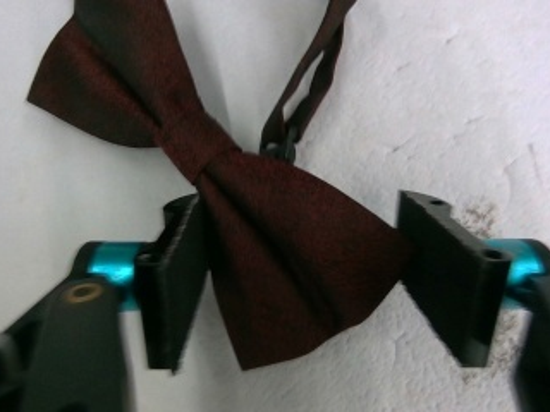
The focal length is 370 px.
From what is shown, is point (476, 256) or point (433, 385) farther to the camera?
point (433, 385)

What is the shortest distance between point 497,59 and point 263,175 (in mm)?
95

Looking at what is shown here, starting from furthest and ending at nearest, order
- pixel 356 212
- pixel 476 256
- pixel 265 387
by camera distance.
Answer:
pixel 265 387
pixel 356 212
pixel 476 256

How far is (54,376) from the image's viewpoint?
46 millimetres

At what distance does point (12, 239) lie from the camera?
11.8cm

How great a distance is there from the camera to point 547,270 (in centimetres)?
7.1

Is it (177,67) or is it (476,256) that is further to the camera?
(177,67)

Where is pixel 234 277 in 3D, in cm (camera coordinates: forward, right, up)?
(9.2, -1.0, -1.8)

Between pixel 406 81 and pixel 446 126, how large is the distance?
0.065 feet

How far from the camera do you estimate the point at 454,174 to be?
0.12 metres

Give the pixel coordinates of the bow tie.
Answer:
[277, 249]

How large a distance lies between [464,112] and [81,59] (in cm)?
11.7

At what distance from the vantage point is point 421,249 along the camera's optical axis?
0.278ft

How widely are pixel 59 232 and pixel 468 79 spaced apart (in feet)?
0.47

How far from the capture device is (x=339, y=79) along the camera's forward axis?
0.13m

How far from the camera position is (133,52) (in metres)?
0.09

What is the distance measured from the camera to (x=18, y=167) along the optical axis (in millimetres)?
121

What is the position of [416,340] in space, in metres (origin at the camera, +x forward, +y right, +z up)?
(0.116, 0.043, -0.041)
